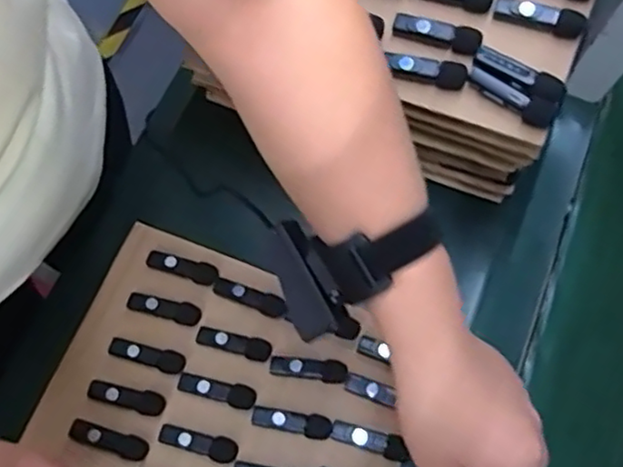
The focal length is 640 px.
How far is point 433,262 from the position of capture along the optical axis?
344 mm

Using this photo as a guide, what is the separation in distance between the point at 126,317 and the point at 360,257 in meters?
0.301

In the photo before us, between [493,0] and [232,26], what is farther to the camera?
[493,0]

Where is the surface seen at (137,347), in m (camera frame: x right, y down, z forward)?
(-0.148, 0.097, 0.549)

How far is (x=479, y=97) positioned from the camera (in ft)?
1.473

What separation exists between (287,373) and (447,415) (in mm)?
220

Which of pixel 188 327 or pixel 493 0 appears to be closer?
pixel 493 0

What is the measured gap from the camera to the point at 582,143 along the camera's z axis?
604mm

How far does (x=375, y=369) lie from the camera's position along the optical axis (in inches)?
21.25

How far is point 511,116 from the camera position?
0.442 m

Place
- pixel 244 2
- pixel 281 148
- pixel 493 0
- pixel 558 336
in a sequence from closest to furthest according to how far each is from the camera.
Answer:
1. pixel 244 2
2. pixel 281 148
3. pixel 493 0
4. pixel 558 336

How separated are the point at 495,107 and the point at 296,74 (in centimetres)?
20.6

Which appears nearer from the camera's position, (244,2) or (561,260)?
(244,2)

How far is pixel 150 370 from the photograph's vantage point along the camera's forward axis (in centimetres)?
54.5

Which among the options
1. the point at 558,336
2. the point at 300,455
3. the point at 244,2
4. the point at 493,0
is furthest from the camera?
the point at 558,336

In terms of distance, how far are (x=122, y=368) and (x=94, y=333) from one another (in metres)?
0.040

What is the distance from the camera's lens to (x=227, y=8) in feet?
0.937

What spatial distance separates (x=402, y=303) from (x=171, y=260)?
11.58 inches

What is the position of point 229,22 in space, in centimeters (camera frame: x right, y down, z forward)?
(-3.8, -9.7, 29.1)

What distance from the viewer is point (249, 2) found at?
0.920 ft

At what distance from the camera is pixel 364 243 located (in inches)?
13.05

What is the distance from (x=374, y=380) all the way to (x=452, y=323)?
0.205m

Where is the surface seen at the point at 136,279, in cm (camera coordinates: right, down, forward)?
(-15.6, 4.1, 57.2)
